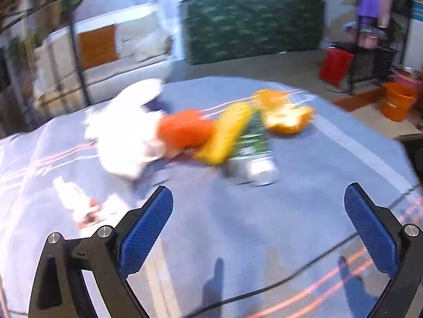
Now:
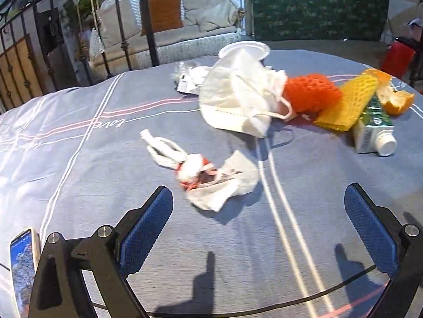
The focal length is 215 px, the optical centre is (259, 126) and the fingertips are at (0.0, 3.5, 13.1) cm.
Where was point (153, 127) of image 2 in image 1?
[66, 174]
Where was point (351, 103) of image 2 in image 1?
[220, 136]
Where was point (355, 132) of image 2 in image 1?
[229, 164]
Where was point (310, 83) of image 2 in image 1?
[176, 123]
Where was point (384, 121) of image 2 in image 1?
[259, 150]
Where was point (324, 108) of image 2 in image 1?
[203, 142]
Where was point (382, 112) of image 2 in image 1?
[261, 138]
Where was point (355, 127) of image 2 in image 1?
[229, 159]
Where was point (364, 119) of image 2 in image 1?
[236, 150]
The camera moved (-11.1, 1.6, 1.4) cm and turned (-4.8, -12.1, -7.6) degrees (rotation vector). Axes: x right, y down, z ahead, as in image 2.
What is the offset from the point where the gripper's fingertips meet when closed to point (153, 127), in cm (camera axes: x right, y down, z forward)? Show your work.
Match in image 1: (66, 174)
Lens distortion: too large to triangulate
Depth by eye ≈ 29.6 cm
Right of the camera ≈ -16.0 cm
Down from the camera ≈ 0.2 cm
From the fingertips = (right, down, depth) − fingertips = (-16.0, 0.2, 29.6) − (0.0, 3.5, 13.1) = (-16.0, -3.3, 16.5) cm
Between the fingers? no
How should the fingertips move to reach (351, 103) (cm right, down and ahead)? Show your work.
Match in image 1: (220, 136)
Lens distortion: too large to triangulate
Depth by eye ≈ 26.7 cm
Right of the camera ≈ 12.2 cm
Down from the camera ≈ -3.0 cm
From the fingertips = (right, down, depth) − fingertips = (12.2, -3.0, 26.7) − (0.0, 3.5, 13.1) = (12.2, -6.5, 13.6) cm
Between the fingers? no
